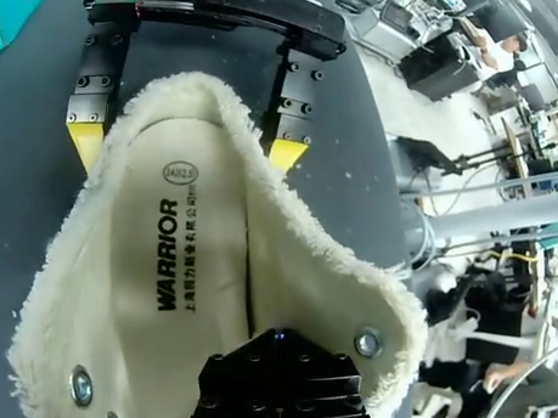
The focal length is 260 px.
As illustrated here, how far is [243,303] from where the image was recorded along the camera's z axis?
11.7 cm

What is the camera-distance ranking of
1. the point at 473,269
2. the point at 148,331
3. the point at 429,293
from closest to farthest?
1. the point at 148,331
2. the point at 429,293
3. the point at 473,269

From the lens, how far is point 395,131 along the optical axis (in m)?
1.508

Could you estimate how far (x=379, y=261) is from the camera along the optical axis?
0.193 m

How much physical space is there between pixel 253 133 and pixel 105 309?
0.312 ft

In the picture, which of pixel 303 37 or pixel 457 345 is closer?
pixel 303 37

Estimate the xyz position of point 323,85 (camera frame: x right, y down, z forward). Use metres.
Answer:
(0.040, -0.112, 0.211)

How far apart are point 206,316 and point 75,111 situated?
11.1 centimetres

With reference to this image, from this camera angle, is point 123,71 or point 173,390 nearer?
point 173,390

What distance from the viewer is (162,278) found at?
0.336 feet

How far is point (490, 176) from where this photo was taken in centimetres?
212.7

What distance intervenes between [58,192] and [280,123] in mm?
126

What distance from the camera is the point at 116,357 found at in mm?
77

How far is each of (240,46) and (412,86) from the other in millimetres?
2035

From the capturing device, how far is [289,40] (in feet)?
0.373

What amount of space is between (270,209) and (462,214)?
915mm

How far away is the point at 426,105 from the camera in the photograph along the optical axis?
74.50 inches

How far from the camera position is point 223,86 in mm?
109

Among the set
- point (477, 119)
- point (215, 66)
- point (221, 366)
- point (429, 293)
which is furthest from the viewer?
point (477, 119)

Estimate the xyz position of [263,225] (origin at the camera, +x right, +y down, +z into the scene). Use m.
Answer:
(-0.007, 0.007, 0.107)

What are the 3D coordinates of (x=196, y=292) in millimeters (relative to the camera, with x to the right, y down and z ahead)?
(-38, 37, 108)

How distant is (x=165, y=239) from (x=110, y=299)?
0.037 meters

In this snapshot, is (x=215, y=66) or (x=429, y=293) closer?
(x=215, y=66)
